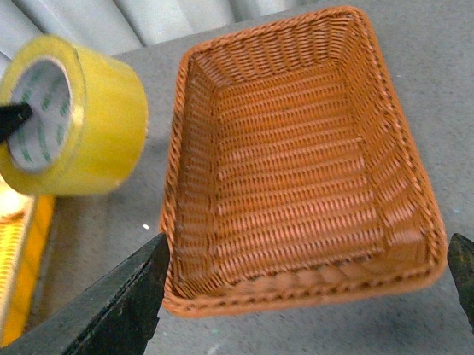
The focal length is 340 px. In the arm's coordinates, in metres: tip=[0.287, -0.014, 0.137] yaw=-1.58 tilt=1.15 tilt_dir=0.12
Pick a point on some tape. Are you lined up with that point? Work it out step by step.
Tape: pixel (95, 128)
Going straight down, the gripper lands at: (357, 346)
Gap right in the picture ≈ -0.137 m
Gap up in the picture ≈ 0.104 m
Picture right, in the arm's axes = (cos(yaw), sin(yaw)) = (cos(-1.58), sin(-1.58)) = (-0.009, -1.000)
Picture up, in the arm's axes = (-sin(yaw), cos(yaw)) = (1.000, -0.009)
Move = gap right × picture right + gap up × picture up = -0.137 × (-0.009, -1.000) + 0.104 × (1.000, -0.009) = (0.105, 0.136) m
Goal = tip + move = (0.287, -0.014) + (0.105, 0.136) = (0.392, 0.122) m
Distance to move = √(0.105² + 0.136²) = 0.172 m
Lined up (within 0.02 m)? 0.172 ≥ 0.02, so no
